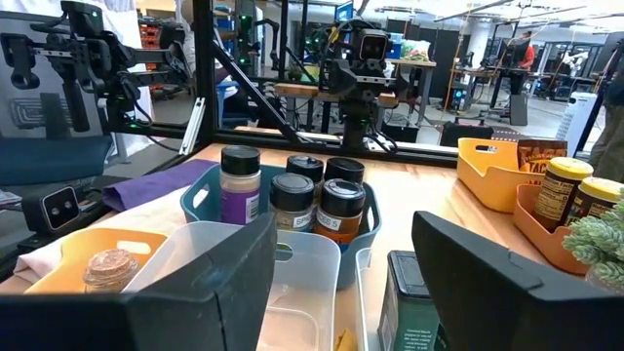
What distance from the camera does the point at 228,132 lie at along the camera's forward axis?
81.4cm

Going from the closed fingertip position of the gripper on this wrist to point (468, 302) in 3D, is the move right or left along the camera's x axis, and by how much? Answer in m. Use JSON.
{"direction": "right", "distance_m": 0.026}

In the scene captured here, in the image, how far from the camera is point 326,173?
1.190 feet

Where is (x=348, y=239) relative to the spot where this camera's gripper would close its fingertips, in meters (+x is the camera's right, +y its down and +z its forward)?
(0.026, 0.045, 0.210)

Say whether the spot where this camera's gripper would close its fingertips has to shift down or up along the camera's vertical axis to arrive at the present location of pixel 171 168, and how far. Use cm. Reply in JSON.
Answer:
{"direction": "up", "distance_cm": 3.4}

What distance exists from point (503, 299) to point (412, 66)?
0.54m

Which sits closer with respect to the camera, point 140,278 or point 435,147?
point 140,278

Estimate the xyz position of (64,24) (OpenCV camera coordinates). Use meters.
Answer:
(-0.498, -0.306, 0.634)

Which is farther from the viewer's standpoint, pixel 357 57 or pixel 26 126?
pixel 26 126

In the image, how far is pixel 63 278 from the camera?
0.905 ft

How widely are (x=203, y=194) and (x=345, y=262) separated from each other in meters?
0.18

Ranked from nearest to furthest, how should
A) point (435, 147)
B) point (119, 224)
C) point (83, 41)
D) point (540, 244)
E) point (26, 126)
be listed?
point (119, 224)
point (540, 244)
point (83, 41)
point (435, 147)
point (26, 126)

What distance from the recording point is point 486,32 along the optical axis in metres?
3.65

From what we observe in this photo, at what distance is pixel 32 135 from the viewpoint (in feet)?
5.59

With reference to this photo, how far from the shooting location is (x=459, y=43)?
11.643 feet

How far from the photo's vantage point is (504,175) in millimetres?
508

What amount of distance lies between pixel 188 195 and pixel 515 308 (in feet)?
1.03

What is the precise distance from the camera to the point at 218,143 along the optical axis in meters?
0.78

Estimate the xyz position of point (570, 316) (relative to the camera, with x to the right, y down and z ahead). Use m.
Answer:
(0.039, 0.021, 0.047)

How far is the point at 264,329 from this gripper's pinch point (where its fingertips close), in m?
0.21

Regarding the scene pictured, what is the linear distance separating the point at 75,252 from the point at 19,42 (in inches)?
21.84

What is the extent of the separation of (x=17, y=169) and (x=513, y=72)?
4543 millimetres

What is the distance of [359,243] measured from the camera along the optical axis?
0.963 ft

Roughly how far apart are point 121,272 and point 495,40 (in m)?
4.49

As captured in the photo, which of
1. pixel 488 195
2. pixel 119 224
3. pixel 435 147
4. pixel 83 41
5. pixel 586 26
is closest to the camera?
pixel 119 224

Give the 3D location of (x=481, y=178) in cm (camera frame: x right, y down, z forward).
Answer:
(29.9, 0.4, 55.7)

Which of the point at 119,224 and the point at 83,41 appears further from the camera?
the point at 83,41
